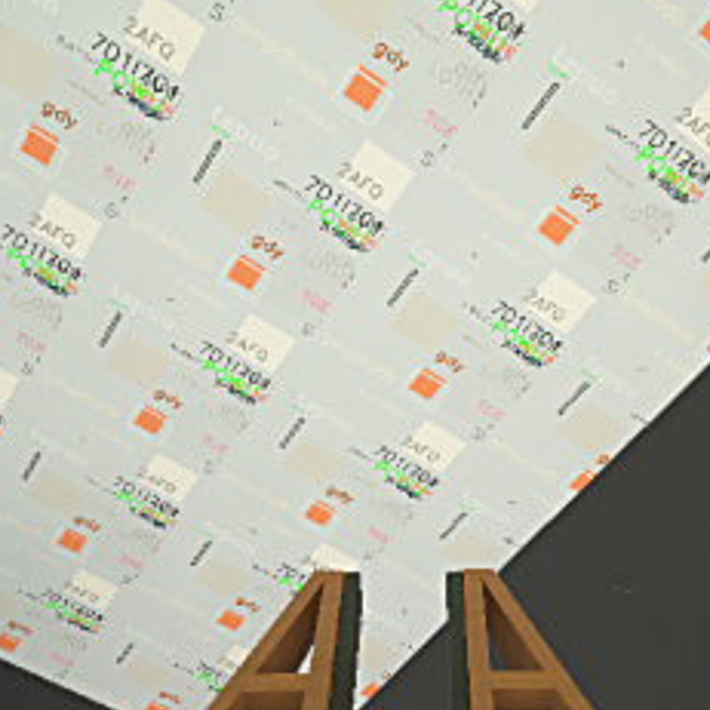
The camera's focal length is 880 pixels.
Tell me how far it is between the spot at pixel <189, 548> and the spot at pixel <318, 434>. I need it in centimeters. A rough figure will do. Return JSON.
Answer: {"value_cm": 6}
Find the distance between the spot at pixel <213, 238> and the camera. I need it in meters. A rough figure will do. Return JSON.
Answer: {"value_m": 0.22}
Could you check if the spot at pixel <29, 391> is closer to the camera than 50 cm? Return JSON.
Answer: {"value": true}
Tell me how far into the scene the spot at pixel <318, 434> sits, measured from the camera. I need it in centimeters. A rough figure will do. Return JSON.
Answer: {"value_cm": 25}
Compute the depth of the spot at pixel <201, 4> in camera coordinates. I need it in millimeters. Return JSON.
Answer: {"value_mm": 195}
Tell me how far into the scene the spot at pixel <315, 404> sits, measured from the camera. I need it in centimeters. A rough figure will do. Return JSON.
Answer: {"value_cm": 24}
